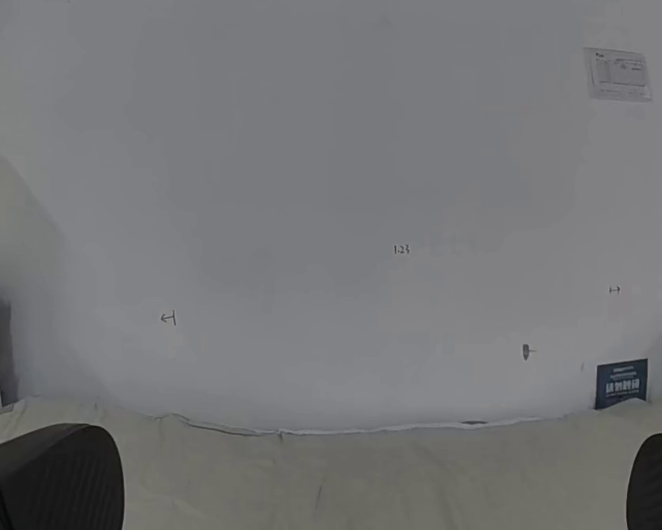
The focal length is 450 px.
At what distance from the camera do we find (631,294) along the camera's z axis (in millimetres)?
1113

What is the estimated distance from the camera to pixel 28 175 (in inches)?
50.43

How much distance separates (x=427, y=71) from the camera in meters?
1.140

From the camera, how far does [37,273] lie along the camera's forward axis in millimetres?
1290

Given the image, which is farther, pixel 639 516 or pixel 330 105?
pixel 330 105

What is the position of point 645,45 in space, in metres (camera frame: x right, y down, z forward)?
(0.981, -0.670, 1.063)

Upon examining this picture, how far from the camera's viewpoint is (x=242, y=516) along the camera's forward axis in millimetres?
713

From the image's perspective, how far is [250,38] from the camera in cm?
118.3

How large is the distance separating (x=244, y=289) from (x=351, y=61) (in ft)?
2.271

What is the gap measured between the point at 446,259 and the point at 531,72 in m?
0.591

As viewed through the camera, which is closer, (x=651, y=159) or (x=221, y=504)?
(x=221, y=504)

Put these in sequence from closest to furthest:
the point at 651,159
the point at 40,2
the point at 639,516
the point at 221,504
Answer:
the point at 639,516, the point at 221,504, the point at 651,159, the point at 40,2

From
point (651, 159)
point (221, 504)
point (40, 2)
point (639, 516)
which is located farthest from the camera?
point (40, 2)

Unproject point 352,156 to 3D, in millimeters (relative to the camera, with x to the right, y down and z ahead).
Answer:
(55, -286, 1173)

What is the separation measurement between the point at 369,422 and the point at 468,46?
42.67 inches

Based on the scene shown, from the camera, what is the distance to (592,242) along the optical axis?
1.119 m

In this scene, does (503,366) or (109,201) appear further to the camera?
(109,201)

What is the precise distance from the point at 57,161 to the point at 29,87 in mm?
319

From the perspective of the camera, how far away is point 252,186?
1.203 m

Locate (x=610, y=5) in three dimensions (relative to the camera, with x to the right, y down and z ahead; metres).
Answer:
(0.870, -0.799, 1.067)

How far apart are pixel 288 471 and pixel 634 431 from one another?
815mm

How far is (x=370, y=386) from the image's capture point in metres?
1.193

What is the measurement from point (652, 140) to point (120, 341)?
170.2 centimetres
